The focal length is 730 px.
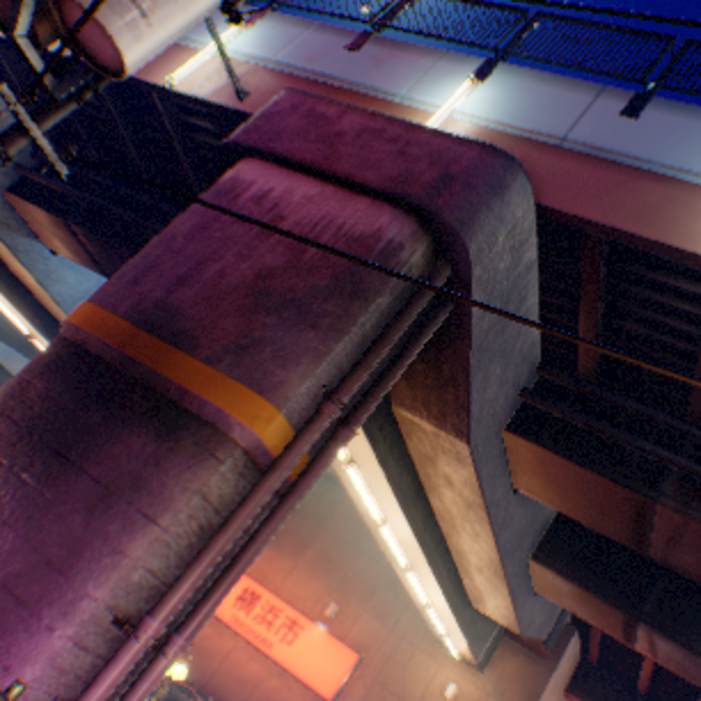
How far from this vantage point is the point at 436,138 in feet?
30.1

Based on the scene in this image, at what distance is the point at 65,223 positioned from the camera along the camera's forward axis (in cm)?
1791

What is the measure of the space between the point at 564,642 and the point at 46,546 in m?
18.2

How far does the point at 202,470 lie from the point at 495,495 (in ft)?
20.6

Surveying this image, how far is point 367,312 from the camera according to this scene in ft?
26.6

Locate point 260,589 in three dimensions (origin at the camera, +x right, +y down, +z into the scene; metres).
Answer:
(-2.83, 7.90, 24.90)

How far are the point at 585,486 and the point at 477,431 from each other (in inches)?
83.5

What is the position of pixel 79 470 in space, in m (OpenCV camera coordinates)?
(-2.60, 1.18, 7.65)

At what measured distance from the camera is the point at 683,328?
936cm

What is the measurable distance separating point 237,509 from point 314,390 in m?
1.43

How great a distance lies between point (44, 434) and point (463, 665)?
1743 cm

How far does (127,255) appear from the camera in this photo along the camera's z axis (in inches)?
662

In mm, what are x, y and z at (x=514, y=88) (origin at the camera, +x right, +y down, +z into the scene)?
(2490, -3937, 10728)

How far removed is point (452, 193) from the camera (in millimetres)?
8498

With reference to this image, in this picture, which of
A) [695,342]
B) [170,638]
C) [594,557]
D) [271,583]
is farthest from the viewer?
[271,583]

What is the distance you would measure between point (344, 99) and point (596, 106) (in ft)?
13.0

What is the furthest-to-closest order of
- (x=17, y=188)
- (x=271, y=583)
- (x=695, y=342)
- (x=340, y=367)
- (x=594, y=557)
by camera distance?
1. (x=271, y=583)
2. (x=17, y=188)
3. (x=594, y=557)
4. (x=695, y=342)
5. (x=340, y=367)

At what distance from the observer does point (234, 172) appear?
32.7 feet

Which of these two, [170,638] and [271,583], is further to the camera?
[271,583]

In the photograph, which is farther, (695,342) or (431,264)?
(695,342)

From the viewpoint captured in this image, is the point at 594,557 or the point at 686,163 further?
the point at 594,557

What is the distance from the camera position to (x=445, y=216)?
8.33 m

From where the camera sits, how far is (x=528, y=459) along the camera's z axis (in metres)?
11.6
